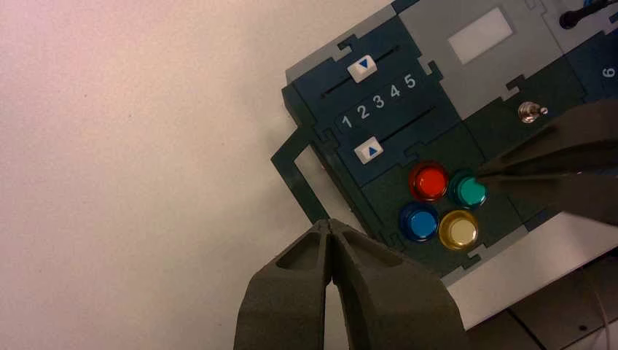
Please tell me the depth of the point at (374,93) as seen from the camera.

I'd estimate 25.5 cm.

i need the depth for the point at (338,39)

Somewhere near 25.3 cm.

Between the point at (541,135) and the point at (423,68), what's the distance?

Just about 11.4 cm.

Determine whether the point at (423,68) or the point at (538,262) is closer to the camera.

It looks like the point at (423,68) is nearer.

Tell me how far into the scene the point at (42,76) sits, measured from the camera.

Approximately 33.2 cm.

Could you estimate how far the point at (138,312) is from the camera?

It's 34.6 cm away.

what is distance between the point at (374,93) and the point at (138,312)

Best guess: 33.7 cm.

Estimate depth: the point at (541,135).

Estimated at 16.8 cm.

